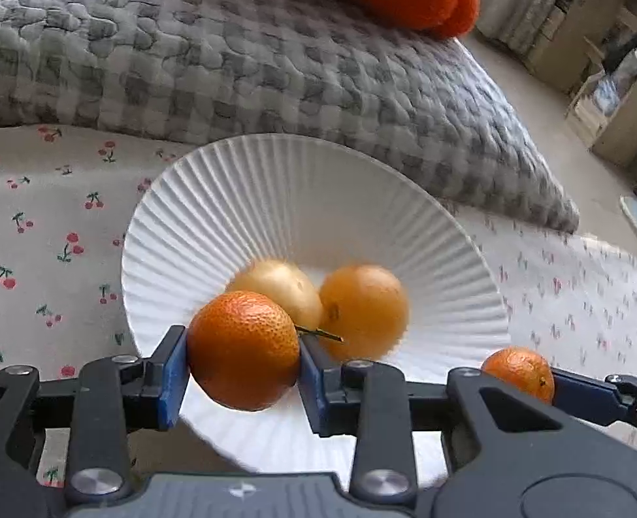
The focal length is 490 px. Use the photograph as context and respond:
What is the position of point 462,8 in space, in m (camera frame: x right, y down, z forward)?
(0.160, -0.255, 0.447)

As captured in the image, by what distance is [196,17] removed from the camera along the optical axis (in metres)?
0.30

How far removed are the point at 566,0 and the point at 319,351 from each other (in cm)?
246.0

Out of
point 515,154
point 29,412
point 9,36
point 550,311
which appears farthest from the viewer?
point 515,154

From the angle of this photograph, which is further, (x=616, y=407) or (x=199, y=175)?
(x=199, y=175)

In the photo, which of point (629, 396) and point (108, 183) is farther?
point (108, 183)

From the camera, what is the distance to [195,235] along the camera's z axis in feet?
0.78

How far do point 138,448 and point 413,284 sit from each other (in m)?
0.18

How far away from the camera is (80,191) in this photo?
0.25m

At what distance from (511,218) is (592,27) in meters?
2.19

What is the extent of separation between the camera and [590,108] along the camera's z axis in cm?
176.0

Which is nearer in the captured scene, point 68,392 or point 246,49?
point 68,392

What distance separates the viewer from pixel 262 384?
0.422 ft

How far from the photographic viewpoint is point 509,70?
1963 millimetres

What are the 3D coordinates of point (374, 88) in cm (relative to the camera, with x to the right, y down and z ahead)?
(4.5, -12.6, 34.9)

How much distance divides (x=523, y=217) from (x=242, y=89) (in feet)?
0.93

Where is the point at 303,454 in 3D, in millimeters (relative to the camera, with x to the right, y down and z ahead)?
(-4, 79, 187)

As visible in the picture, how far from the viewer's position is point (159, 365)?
0.356ft

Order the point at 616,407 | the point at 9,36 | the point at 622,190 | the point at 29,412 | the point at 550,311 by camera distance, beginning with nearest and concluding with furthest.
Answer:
1. the point at 29,412
2. the point at 616,407
3. the point at 9,36
4. the point at 550,311
5. the point at 622,190

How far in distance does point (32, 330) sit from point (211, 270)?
0.09m

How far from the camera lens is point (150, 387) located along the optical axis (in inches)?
3.90

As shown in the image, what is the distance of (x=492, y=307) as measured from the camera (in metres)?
0.27

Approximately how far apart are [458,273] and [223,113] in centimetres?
18.1
